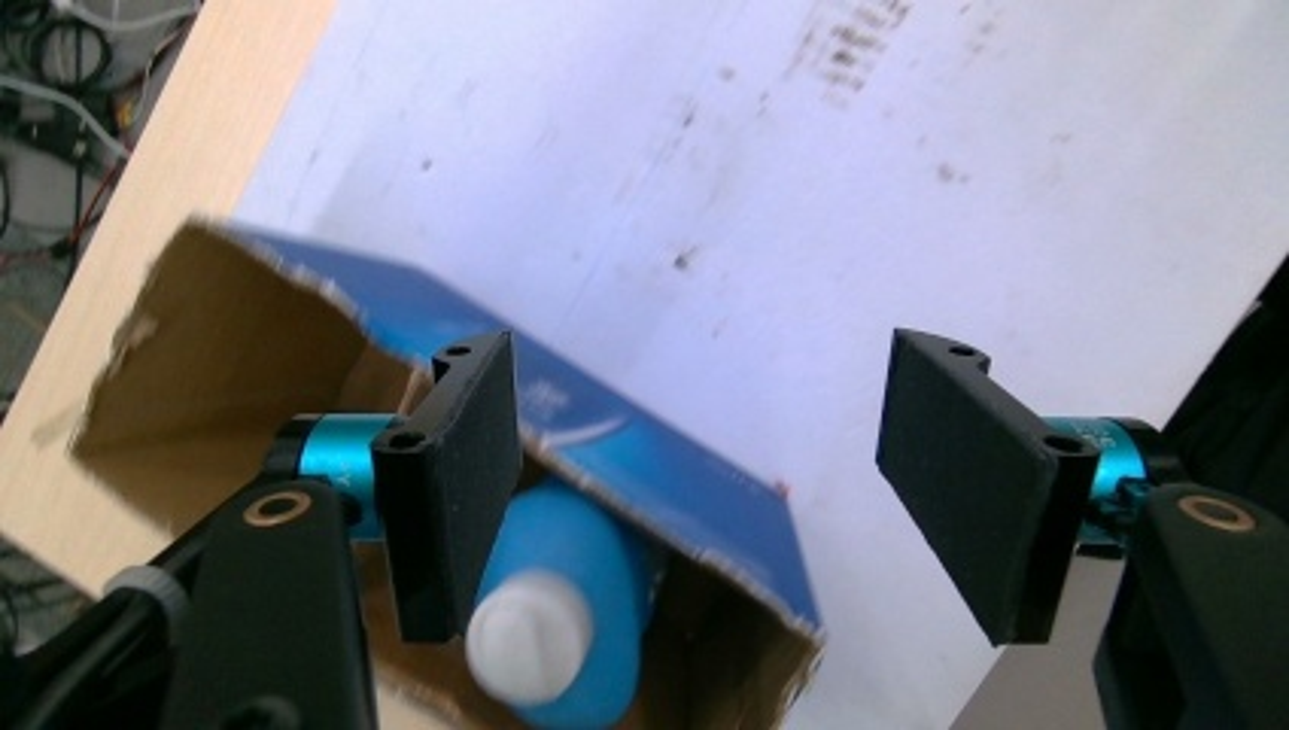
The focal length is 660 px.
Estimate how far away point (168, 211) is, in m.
0.410
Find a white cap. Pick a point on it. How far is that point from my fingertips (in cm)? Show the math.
Where the fingertips would meet: pixel (701, 408), depth ~ 11.4 cm
White cap: pixel (530, 631), depth ~ 17.9 cm
Ahead = object depth - fingertip depth = 17.9 - 11.4 = 6.5 cm
Right of the fingertips ~ -4.1 cm
Down from the fingertips ~ 6.5 cm
Straight-line distance = sqrt(ahead**2 + right**2 + down**2) = sqrt(6.5**2 + (-4.1)**2 + 6.5**2) = 10.1 cm
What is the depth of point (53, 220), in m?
1.137
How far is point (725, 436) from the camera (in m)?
0.362
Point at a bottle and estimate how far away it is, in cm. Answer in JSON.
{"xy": [576, 567], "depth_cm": 19.5}
